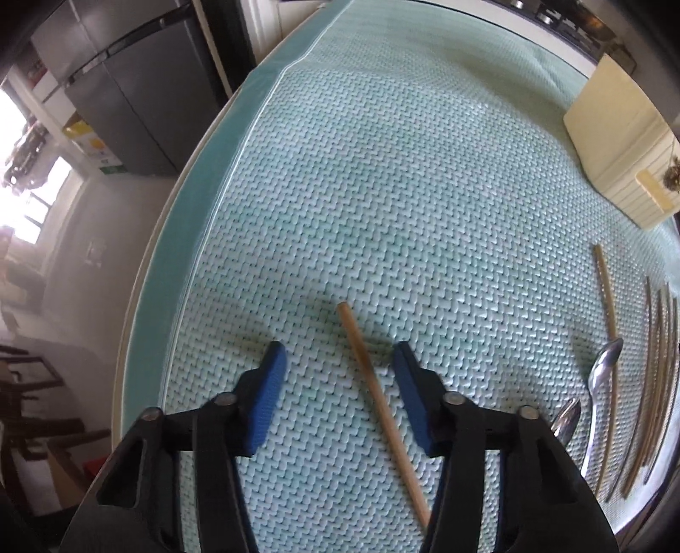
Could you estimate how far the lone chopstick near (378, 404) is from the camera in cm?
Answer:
Approximately 10.6 cm
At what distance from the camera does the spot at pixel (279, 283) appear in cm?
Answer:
Approximately 12.2 cm
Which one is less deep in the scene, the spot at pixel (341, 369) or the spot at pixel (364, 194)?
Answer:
The spot at pixel (341, 369)
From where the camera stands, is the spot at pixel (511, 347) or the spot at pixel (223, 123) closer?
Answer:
The spot at pixel (511, 347)
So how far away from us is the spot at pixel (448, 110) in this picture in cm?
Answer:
Approximately 15.3 cm
